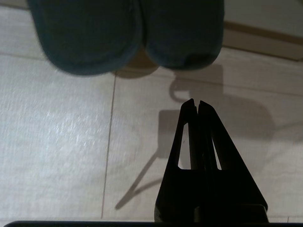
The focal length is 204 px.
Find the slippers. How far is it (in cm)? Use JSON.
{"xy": [104, 34], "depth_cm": 15.0}
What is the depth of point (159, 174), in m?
0.262
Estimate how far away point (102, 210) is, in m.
0.250
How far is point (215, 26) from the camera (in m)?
0.171
